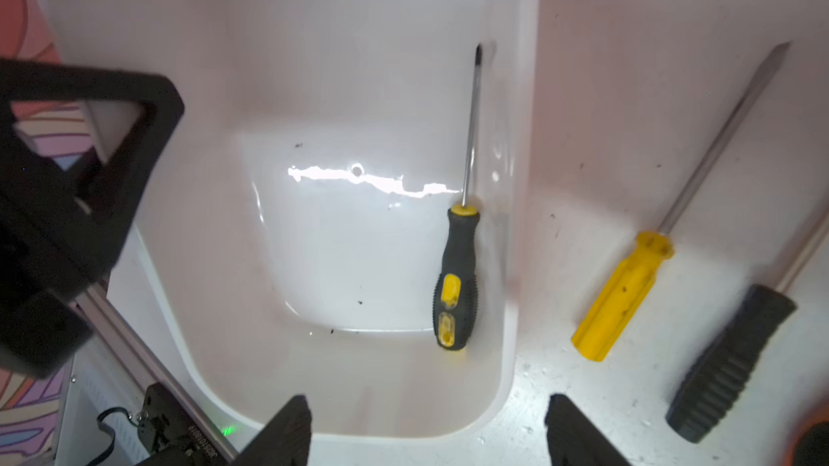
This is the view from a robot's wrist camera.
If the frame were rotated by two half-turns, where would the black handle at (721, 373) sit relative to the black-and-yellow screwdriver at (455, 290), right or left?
right

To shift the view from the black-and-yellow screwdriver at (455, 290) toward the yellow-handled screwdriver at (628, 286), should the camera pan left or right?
right

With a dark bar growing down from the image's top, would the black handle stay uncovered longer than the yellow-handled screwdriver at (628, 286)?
yes

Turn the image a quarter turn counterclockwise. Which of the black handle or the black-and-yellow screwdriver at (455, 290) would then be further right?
the black handle

